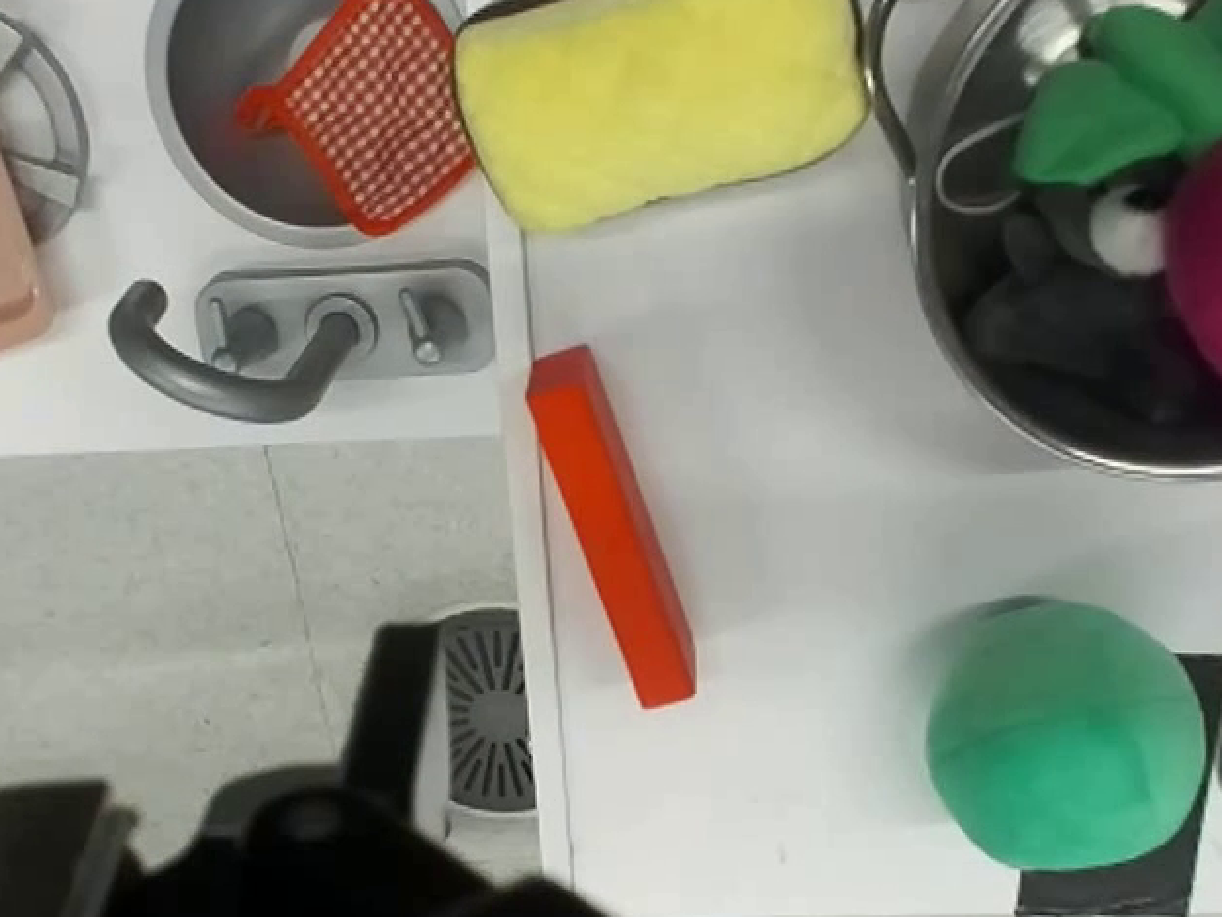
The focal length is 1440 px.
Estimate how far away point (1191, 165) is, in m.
0.297
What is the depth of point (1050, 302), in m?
0.321
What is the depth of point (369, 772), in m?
0.124
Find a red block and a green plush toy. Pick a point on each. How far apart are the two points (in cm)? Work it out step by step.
Red block: at (563, 390), depth: about 33.5 cm
Green plush toy: at (1068, 714), depth: about 33.5 cm
Offset across the image: about 14.0 cm
Depth offset = 33.5 - 33.5 = 0.0 cm
Straight-line distance = sqrt(offset across the image^2 + depth offset^2) = sqrt(14.0^2 + 0.0^2) = 14.0 cm
